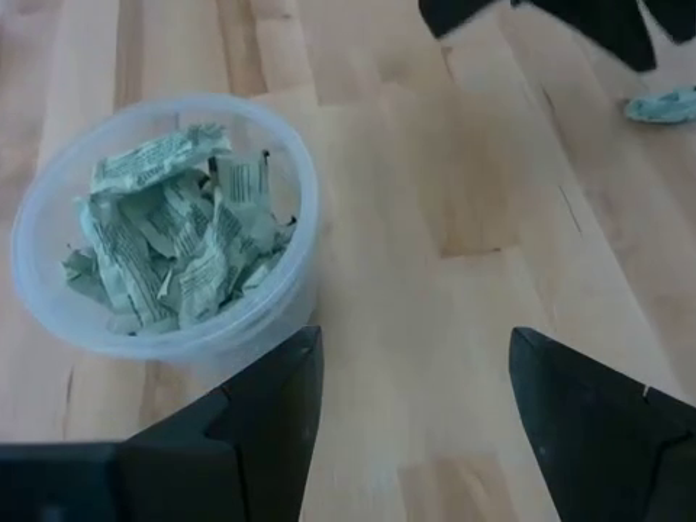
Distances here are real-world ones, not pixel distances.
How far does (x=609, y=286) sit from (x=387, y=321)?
112 mm

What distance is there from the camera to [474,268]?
0.24 metres

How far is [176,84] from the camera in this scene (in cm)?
31.8

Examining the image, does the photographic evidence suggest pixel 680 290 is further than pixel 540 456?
Yes

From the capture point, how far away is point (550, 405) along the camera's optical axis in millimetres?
84

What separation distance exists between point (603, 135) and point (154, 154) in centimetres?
24.4

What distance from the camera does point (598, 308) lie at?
22.1 centimetres

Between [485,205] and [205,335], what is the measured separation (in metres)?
0.17

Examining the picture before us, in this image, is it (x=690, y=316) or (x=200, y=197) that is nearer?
(x=200, y=197)

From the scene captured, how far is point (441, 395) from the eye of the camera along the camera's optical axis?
0.21m

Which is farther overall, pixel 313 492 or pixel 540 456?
pixel 313 492

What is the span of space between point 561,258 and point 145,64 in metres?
0.30

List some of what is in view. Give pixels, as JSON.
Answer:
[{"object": "round clear cup", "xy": [168, 218]}]

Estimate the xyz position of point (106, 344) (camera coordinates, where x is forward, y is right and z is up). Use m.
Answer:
(0.145, -0.072, -0.025)

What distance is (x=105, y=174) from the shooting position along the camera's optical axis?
182mm

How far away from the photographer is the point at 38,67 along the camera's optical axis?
336 mm

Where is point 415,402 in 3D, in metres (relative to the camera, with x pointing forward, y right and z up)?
(0.209, 0.031, -0.064)

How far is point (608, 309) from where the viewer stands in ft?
0.72
